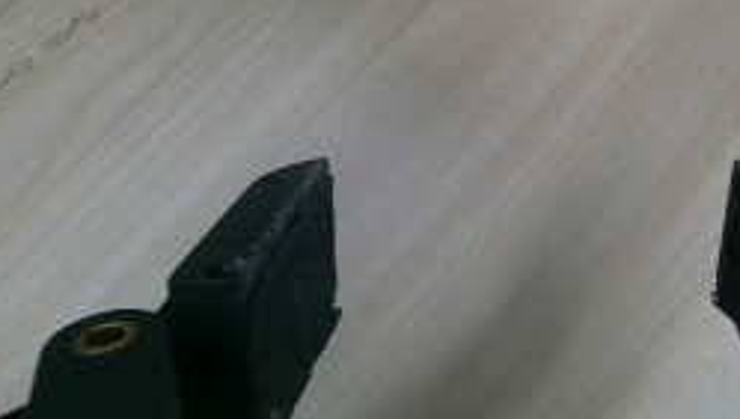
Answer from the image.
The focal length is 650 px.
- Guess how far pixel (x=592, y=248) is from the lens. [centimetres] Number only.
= 16.0
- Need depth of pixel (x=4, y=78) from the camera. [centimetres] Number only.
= 19.6
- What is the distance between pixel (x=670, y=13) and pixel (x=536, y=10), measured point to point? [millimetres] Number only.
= 40
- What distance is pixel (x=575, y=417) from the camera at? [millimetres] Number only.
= 149
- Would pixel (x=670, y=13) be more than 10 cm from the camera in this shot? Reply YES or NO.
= YES.
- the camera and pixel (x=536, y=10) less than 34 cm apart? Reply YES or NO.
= YES.
